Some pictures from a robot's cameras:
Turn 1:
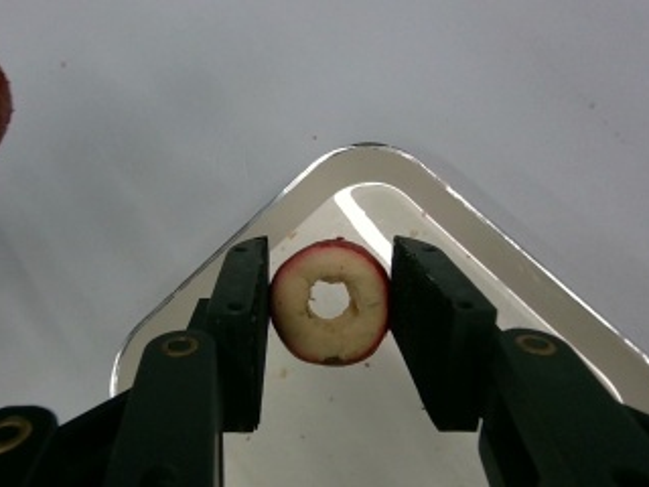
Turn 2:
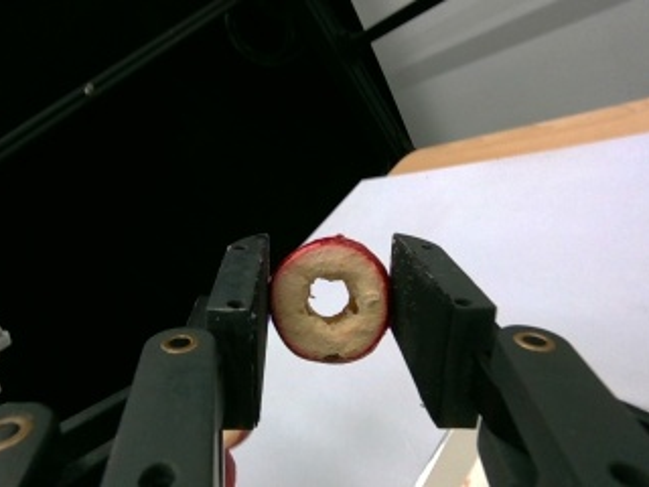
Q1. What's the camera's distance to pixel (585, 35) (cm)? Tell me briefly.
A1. The camera is 127.5 cm from pixel (585, 35).

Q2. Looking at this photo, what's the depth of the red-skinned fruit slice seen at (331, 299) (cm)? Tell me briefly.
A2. That's 41.3 cm.

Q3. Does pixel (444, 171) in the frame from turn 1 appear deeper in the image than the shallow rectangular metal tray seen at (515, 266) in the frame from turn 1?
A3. Yes.

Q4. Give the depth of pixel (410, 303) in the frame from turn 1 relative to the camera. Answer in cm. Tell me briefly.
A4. Roughly 8.9 cm from the viewpoint.

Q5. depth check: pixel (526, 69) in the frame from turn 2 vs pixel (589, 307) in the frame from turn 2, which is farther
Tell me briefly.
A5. I think pixel (526, 69) in the frame from turn 2.

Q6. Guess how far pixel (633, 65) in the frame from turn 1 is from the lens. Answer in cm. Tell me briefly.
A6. 17.9 cm or so.

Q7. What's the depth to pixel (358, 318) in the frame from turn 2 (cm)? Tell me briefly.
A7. Looks like 8.4 cm.

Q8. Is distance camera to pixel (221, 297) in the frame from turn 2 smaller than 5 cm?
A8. No.

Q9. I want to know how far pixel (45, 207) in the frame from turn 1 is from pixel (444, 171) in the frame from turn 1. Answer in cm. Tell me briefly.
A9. They're about 19.5 cm apart.

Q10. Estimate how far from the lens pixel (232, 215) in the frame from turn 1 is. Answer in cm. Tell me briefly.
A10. Roughly 19.5 cm.

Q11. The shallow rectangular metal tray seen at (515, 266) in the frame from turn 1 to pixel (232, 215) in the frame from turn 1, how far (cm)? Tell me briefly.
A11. 11.5 cm or so.

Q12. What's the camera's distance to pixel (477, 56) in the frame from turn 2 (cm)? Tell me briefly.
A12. Depth: 146.5 cm.

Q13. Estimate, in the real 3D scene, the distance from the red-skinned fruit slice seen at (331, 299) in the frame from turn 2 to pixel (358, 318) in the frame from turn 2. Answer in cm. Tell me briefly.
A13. Somewhere around 33.1 cm.

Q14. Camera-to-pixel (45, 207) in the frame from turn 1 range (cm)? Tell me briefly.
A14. Depth: 21.5 cm.

